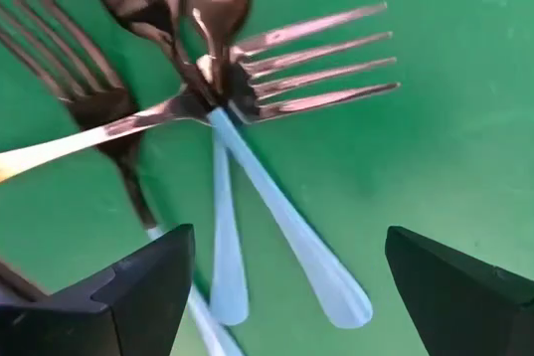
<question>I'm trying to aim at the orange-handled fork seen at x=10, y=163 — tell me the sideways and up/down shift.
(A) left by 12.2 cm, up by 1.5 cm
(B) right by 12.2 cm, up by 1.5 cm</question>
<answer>A</answer>
